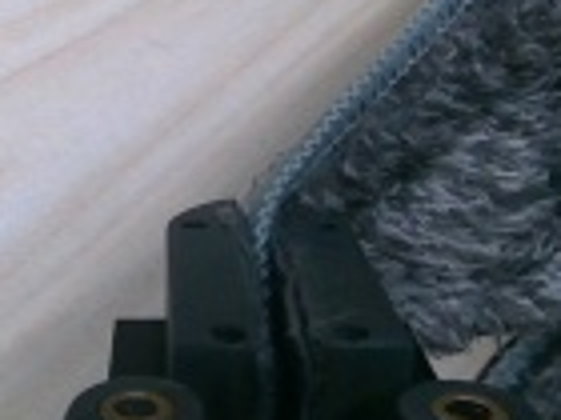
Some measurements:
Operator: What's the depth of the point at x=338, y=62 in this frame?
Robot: Estimated at 0.169 m.
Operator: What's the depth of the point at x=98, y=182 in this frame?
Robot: Estimated at 0.149 m.
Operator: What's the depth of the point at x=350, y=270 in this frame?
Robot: Estimated at 0.096 m.
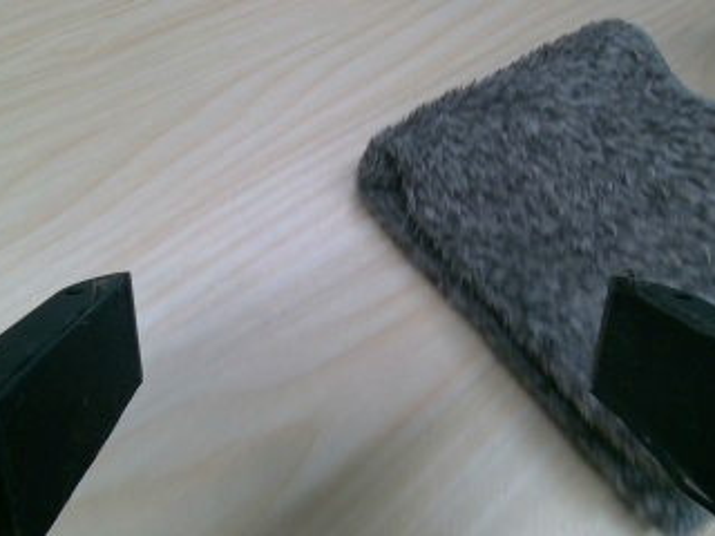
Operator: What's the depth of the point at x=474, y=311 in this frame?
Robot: Estimated at 0.159 m.
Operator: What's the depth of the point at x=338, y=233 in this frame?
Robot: Estimated at 0.172 m.
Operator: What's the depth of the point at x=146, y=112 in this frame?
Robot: Estimated at 0.187 m.
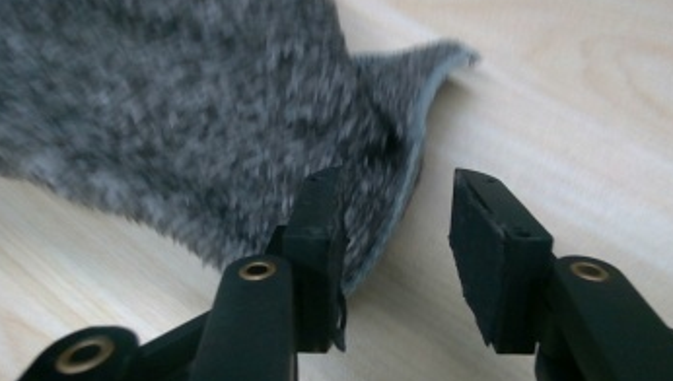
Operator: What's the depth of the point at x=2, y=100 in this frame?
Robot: Estimated at 0.177 m.
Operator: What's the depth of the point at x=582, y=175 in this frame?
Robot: Estimated at 0.133 m.
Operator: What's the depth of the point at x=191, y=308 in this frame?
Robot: Estimated at 0.137 m.
